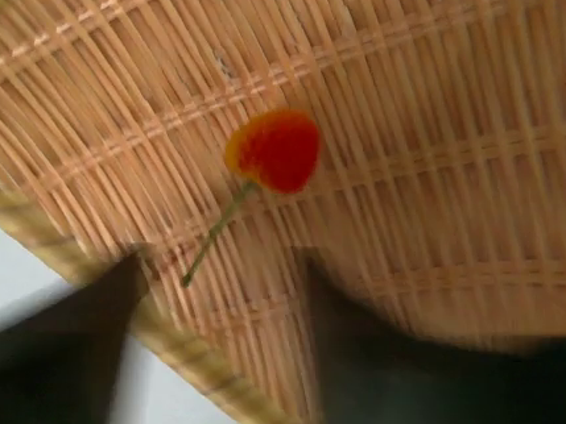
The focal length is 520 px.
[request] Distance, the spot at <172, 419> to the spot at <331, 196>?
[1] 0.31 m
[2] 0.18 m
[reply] 2
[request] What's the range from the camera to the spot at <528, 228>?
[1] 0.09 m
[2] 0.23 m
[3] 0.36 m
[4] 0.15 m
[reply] 4
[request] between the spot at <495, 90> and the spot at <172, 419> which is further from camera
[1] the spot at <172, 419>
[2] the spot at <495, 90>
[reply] 1
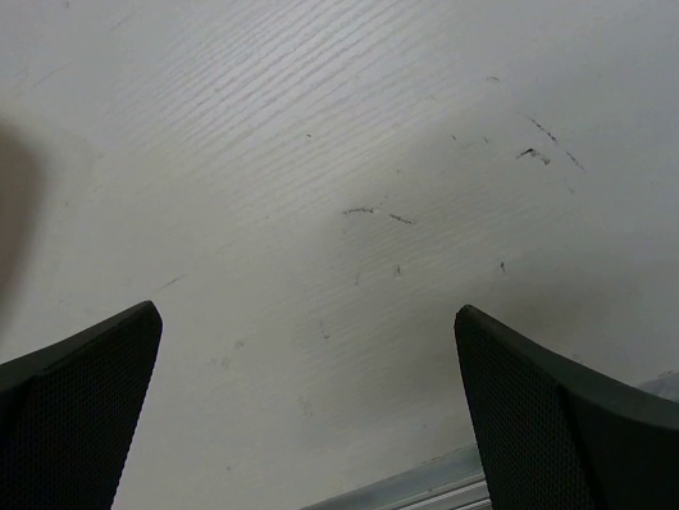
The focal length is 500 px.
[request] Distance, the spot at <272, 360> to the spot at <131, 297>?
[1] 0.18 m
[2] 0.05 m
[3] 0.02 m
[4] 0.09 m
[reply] 4
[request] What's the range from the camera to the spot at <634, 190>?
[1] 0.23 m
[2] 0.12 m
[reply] 1
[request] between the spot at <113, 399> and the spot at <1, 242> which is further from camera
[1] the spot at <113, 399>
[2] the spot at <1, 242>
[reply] 2
